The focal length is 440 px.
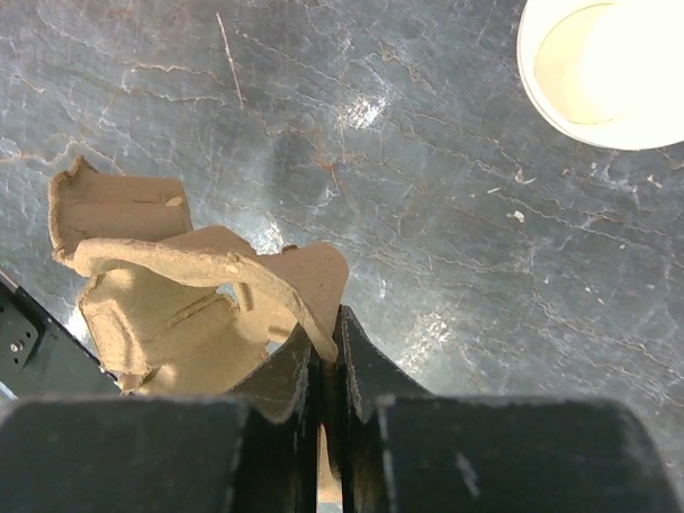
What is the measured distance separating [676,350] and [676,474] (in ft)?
0.286

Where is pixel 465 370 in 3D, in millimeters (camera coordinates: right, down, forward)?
(89, 83, 320)

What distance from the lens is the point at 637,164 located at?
0.854ft

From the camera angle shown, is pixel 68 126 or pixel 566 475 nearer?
pixel 566 475

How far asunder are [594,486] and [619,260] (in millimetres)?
290

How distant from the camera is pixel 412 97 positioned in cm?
28.9

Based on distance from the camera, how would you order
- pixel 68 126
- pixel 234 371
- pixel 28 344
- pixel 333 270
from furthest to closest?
pixel 28 344
pixel 68 126
pixel 234 371
pixel 333 270

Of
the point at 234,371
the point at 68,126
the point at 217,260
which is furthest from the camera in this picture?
the point at 68,126

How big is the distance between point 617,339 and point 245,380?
0.282 meters

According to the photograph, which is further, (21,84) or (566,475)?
(21,84)

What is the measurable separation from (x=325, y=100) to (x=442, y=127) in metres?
0.083

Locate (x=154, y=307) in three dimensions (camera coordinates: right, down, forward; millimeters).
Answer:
(-67, 18, 156)

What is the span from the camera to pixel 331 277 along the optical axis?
5.71 inches

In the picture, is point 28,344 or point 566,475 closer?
point 566,475

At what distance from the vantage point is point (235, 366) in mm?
176

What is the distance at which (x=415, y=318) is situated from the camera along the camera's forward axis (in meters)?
0.323

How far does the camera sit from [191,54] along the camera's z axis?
1.077 ft

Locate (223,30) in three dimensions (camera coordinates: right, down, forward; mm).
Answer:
(-87, -165, 317)

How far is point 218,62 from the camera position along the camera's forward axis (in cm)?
32.3

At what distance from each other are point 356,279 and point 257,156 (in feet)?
0.389

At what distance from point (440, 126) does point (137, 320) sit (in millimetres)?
220

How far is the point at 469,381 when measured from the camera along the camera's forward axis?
32.1 centimetres

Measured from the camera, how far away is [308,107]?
311 millimetres
